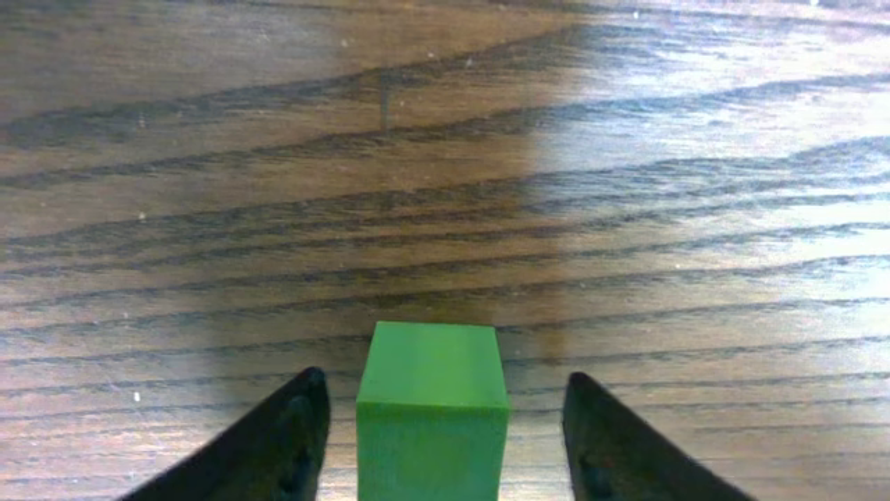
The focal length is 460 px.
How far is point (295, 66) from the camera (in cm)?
8.1
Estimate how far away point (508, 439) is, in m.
0.073
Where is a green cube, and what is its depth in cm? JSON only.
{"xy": [434, 405], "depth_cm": 7.6}
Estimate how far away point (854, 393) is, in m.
0.108
